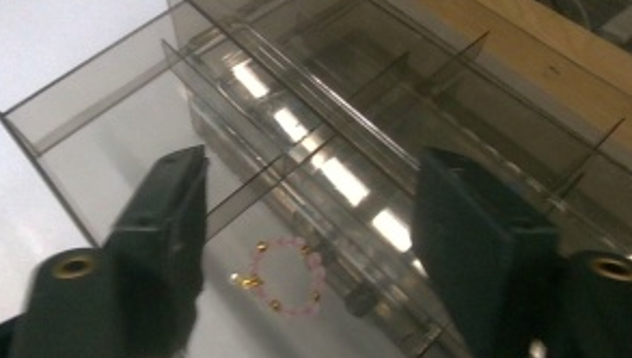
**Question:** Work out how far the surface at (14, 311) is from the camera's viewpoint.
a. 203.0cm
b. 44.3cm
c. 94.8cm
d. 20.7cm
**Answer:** d

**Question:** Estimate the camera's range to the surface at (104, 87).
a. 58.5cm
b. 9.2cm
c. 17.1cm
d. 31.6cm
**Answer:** c

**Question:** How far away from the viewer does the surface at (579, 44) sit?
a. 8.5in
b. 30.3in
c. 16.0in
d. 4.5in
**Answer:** a

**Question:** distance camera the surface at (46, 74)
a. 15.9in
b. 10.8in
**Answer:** b

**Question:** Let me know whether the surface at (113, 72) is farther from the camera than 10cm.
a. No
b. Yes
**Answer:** b

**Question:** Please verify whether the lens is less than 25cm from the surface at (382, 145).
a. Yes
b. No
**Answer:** a

